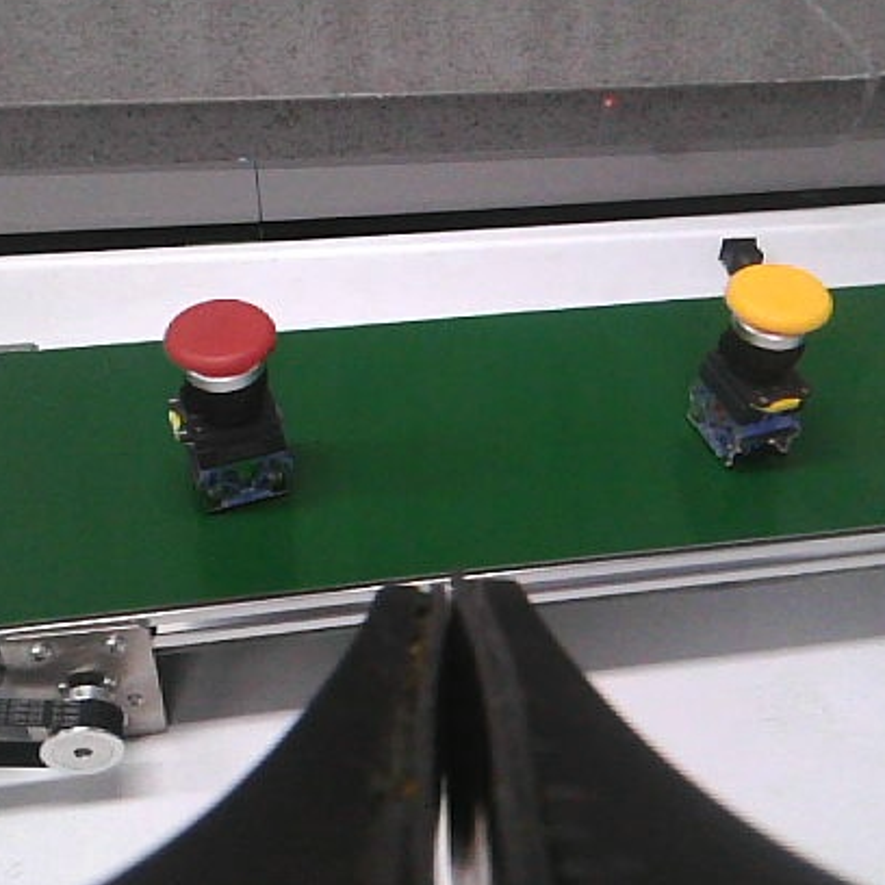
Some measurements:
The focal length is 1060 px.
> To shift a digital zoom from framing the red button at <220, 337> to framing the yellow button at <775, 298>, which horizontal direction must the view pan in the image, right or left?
Right
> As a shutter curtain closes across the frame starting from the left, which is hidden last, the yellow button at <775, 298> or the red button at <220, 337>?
The yellow button
